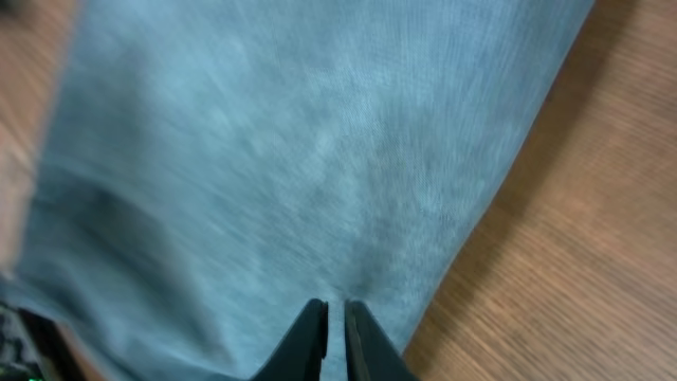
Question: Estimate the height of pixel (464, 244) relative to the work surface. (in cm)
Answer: 0.0 cm

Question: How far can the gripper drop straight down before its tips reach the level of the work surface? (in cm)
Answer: 9.1 cm

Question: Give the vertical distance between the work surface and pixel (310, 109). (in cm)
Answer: 1.8 cm

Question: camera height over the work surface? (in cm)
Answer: 17.0 cm

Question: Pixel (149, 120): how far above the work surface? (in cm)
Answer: 1.8 cm

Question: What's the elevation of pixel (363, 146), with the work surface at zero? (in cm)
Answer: 1.8 cm

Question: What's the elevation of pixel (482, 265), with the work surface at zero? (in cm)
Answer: 0.0 cm

